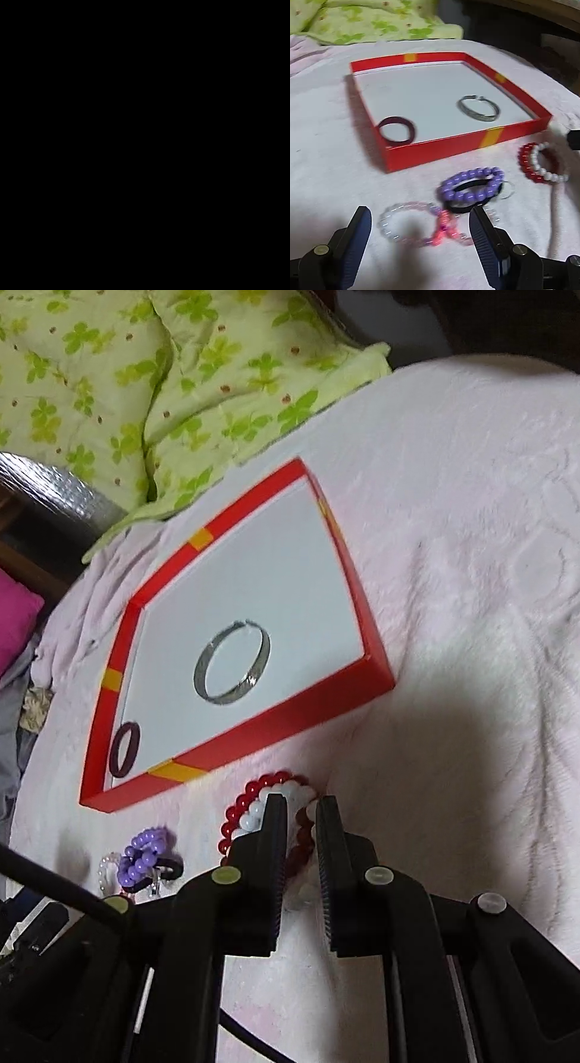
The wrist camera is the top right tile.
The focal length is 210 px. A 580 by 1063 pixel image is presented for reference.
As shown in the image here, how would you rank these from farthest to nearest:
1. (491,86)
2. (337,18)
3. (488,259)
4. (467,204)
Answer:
(337,18) → (491,86) → (467,204) → (488,259)

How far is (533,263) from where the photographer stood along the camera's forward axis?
64 millimetres

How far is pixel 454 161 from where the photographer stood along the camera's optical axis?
22.9 centimetres

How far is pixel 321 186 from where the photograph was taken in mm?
184

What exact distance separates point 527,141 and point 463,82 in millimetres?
169

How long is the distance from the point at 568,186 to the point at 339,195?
10.76 inches

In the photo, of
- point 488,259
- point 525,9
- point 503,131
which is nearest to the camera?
point 488,259

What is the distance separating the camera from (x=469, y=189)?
0.630 ft

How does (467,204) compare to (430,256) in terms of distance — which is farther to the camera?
(467,204)

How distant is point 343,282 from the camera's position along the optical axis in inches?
2.36

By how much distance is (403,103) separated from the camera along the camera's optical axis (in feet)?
0.959

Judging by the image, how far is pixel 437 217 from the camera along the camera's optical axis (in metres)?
0.178

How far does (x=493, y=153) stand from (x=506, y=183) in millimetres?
46

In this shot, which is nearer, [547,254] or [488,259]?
[488,259]

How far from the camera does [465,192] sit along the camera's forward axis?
0.619ft

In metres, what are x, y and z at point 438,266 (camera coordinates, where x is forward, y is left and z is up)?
(0.145, -0.005, -0.098)

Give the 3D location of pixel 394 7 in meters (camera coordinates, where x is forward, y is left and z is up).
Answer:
(0.705, 0.154, 0.583)

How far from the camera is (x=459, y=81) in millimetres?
373

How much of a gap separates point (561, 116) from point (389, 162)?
1.183ft

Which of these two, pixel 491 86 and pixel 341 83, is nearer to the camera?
pixel 341 83

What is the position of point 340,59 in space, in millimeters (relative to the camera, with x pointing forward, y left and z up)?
(465, 242, 229)

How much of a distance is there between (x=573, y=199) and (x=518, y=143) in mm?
108

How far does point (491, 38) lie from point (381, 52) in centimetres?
88.2
